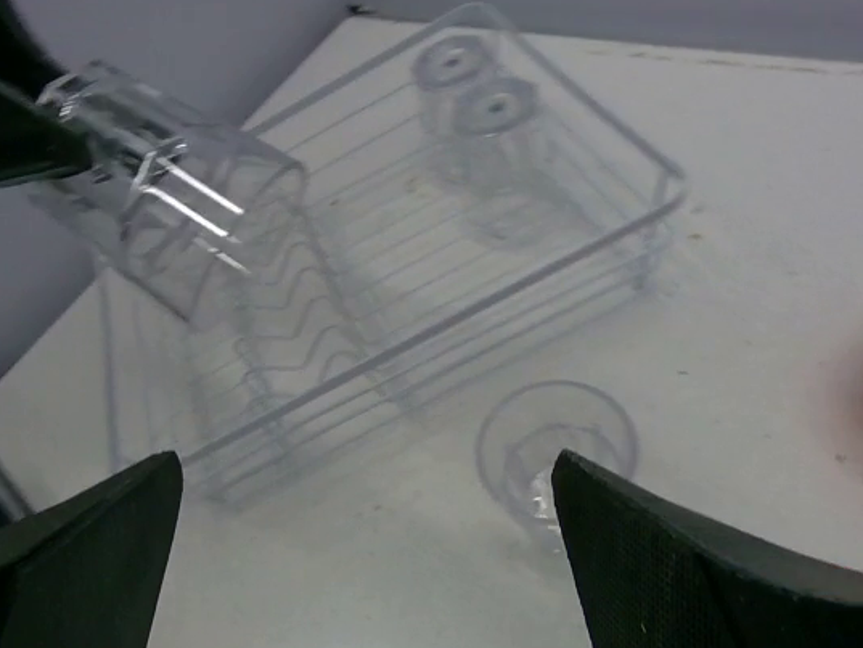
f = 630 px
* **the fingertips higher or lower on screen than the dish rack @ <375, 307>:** lower
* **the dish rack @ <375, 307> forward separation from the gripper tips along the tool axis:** 311 mm
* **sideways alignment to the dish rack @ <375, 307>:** 7 mm right
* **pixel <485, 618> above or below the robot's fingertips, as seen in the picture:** below
